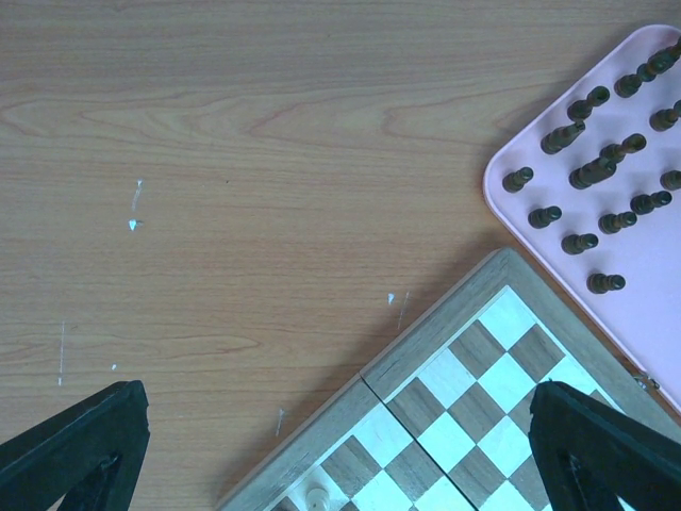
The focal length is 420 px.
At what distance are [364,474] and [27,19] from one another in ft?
1.441

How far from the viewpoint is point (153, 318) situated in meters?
0.311

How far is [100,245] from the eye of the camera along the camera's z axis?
0.317 meters

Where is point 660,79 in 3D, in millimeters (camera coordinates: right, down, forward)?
(268, -148, 341)

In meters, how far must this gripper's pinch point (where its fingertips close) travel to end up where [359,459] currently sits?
0.210

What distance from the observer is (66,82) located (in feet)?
1.088

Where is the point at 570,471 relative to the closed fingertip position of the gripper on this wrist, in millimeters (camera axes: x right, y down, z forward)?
(45, 8, -14)

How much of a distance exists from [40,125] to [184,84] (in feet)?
0.385

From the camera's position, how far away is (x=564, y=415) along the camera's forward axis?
0.266 ft

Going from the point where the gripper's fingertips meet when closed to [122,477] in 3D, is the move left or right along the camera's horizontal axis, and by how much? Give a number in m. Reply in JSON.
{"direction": "left", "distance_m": 0.045}

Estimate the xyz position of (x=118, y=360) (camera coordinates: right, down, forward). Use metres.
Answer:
(-0.162, 0.076, 0.307)

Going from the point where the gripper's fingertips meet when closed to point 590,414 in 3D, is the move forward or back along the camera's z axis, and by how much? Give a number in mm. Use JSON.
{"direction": "back", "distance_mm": 21}

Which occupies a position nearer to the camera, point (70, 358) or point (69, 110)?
point (70, 358)

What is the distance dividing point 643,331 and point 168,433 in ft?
1.200

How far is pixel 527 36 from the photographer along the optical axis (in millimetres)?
346

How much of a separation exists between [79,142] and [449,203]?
29.7 centimetres

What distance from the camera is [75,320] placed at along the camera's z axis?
309mm

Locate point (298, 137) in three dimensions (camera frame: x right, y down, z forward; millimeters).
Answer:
(-30, -95, 331)

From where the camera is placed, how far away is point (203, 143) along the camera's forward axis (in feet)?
1.078

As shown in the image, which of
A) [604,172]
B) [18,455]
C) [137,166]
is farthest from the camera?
[137,166]

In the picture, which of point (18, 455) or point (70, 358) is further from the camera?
point (70, 358)

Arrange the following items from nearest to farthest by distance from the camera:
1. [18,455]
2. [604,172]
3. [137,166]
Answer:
[18,455]
[604,172]
[137,166]

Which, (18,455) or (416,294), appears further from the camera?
(416,294)

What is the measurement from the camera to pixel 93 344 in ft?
1.009

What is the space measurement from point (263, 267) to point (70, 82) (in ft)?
0.715

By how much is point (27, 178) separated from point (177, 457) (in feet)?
0.798

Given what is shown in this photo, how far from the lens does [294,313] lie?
1.032 ft
